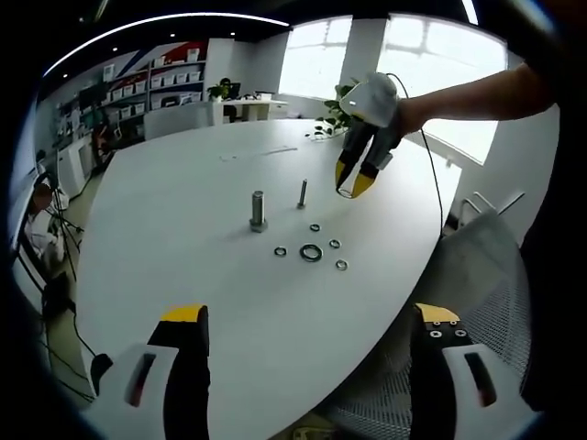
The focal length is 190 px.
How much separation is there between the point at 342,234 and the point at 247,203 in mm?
197

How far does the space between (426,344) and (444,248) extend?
37.9 centimetres

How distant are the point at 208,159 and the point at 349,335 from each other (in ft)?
1.978

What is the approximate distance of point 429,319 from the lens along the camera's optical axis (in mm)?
80

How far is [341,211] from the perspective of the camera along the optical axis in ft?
1.325

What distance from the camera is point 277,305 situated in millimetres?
221

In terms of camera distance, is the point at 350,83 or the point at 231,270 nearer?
the point at 231,270

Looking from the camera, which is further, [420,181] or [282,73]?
[282,73]

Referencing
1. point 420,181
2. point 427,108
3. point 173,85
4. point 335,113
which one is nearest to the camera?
point 427,108

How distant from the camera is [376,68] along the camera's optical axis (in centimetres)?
209.4

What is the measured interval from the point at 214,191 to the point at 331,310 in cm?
34.4

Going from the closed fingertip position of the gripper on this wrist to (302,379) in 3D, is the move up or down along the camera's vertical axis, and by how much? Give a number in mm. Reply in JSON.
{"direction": "down", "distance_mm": 100}

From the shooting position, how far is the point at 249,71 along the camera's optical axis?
402.8 centimetres

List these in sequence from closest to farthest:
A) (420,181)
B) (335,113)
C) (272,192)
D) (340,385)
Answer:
(340,385) → (272,192) → (420,181) → (335,113)

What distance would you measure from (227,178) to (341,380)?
46.9 cm

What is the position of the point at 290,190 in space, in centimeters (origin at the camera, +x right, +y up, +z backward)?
(-3.0, 8.0, -44.2)

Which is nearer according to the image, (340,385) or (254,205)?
(340,385)

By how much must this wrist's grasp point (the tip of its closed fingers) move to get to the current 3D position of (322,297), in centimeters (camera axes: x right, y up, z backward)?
(2.1, -3.6, -12.4)

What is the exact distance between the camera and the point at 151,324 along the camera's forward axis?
0.521ft

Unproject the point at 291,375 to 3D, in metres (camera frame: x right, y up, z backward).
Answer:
(-0.013, -0.155, -0.156)

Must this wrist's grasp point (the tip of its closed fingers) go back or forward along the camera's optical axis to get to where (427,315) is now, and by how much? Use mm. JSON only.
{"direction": "back", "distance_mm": 32}

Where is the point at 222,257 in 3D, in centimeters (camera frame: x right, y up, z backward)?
(-11.9, -4.7, -26.5)

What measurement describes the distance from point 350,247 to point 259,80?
5382 millimetres

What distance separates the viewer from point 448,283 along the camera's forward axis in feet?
0.879

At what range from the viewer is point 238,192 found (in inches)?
15.99

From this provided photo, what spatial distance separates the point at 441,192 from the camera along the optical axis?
65.6 centimetres

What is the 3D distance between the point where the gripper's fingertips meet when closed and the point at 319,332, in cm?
10.9
